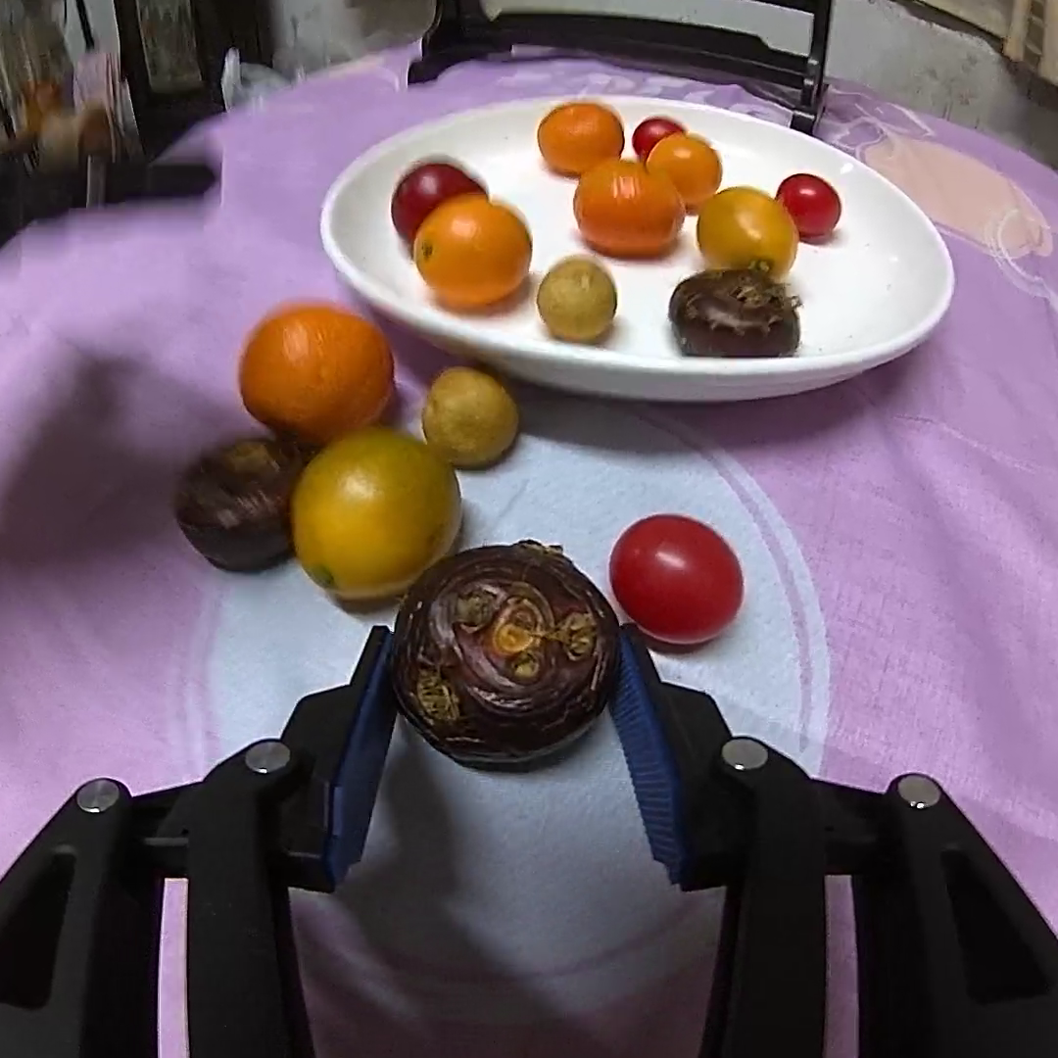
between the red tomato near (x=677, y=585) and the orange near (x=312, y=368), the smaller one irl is the red tomato.
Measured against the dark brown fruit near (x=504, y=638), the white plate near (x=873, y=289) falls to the right in the image.
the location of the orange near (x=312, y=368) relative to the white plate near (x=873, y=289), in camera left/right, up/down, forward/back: 8 inches to the left, 2 inches down and 2 inches back
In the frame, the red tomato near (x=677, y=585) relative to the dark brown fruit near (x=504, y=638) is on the right.
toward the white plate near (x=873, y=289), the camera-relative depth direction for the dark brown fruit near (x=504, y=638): farther
